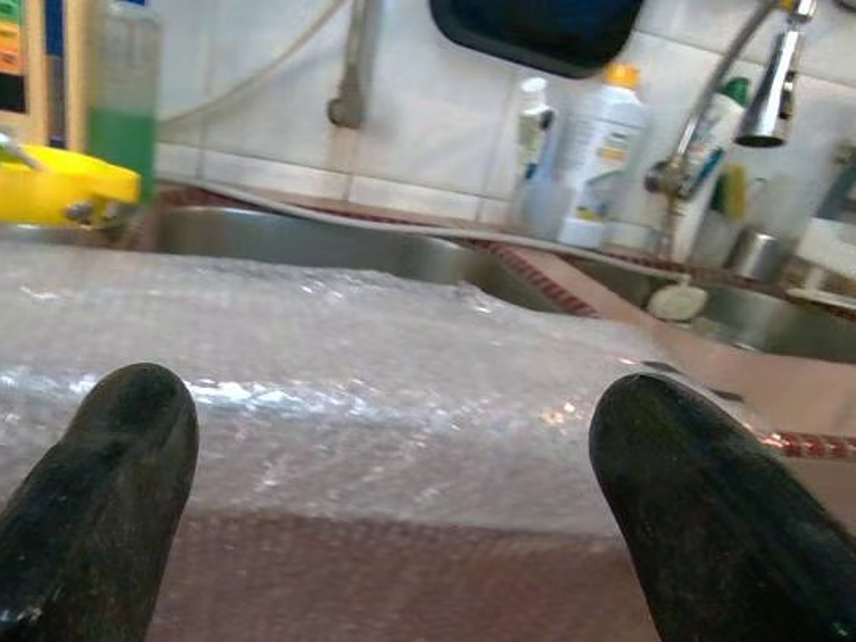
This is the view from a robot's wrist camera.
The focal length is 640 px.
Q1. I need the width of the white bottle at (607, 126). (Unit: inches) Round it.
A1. About 3 inches.

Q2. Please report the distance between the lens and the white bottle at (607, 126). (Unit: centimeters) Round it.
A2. About 79 centimeters.

